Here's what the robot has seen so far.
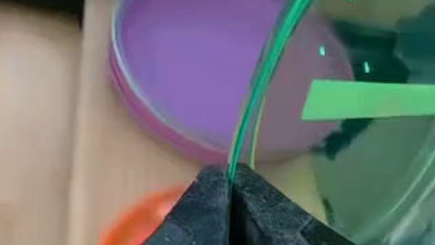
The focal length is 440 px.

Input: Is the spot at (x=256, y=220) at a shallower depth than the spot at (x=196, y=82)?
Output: yes
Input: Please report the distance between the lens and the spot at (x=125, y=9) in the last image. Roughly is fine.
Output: ~334 mm
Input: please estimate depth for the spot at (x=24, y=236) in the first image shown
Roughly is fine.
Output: ~296 mm
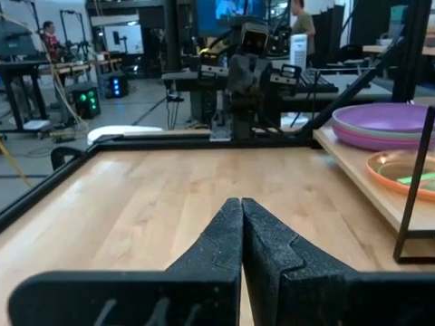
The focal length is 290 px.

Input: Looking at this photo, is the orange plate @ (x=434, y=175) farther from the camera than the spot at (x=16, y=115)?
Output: no
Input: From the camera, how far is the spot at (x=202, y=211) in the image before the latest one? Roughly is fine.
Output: ~78 mm
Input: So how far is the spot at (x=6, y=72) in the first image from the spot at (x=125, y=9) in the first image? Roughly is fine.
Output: ~126 mm
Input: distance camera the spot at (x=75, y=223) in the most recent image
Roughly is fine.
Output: ~429 mm
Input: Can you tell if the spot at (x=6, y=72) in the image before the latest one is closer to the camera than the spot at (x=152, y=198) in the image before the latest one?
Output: no
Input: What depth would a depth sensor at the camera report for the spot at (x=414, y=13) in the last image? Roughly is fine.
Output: ~601 mm
